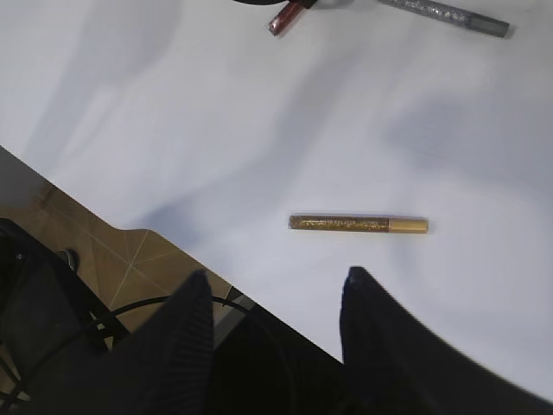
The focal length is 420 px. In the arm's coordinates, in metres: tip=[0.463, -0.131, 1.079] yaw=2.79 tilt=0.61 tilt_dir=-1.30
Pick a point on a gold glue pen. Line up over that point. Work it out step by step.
Gold glue pen: at (359, 223)
Where the gripper would land: (386, 233)
Offset right in the picture ≈ -0.025 m
Offset up in the picture ≈ 0.009 m
Picture right, in the arm's axes = (cos(yaw), sin(yaw)) = (cos(2.79), sin(2.79)) = (-0.939, 0.344)
Picture up, in the arm's axes = (-sin(yaw), cos(yaw)) = (-0.344, -0.939)
Move = offset right × picture right + offset up × picture up = -0.025 × (-0.939, 0.344) + 0.009 × (-0.344, -0.939) = (0.020, -0.017) m
Goal = tip + move = (0.463, -0.131) + (0.020, -0.017) = (0.483, -0.148) m
Distance to move = √(0.020² + (-0.017)²) = 0.026 m
Lined up already (within 0.02 m)? 0.026 ≥ 0.02, so no
